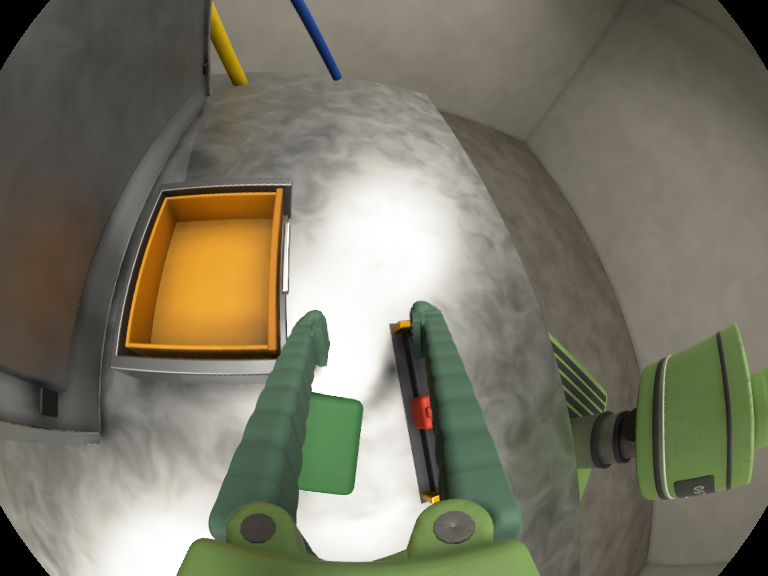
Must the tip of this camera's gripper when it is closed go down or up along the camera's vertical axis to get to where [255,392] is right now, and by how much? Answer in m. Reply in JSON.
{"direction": "down", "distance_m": 0.055}

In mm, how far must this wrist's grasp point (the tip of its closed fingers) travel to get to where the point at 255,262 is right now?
130

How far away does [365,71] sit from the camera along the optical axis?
2102mm

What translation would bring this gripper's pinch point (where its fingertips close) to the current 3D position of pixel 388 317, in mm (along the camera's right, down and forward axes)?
(18, -6, 43)

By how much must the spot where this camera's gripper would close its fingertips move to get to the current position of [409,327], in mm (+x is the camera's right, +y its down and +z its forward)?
(37, 1, 20)

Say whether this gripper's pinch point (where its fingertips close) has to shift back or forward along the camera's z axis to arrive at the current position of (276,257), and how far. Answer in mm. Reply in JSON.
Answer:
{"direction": "back", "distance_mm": 25}

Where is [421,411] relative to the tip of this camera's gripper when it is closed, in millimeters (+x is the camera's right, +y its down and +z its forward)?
(45, 69, -21)

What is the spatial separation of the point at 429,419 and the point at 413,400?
26 mm

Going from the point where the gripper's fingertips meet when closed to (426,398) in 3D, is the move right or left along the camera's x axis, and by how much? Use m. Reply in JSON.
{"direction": "right", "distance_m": 0.049}

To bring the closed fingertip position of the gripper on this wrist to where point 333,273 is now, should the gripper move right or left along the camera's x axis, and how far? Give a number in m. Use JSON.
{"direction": "left", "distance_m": 0.040}

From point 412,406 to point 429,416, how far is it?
2.9cm

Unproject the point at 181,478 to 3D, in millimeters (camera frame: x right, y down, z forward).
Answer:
(-176, 166, 140)

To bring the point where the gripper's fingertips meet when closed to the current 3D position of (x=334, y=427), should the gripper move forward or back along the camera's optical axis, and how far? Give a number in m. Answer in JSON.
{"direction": "back", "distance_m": 0.045}

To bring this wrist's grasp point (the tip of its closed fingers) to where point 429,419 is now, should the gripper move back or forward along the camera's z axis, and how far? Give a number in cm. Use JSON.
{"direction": "back", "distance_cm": 2.7}

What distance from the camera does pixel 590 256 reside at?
2205 mm

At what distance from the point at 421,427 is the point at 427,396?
0.03m

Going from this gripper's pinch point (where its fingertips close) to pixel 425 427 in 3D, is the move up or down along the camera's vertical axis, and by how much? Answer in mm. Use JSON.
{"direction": "down", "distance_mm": 82}

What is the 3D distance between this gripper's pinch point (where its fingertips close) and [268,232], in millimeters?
149

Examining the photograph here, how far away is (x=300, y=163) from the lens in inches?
13.48

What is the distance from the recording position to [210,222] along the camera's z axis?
0.803 ft
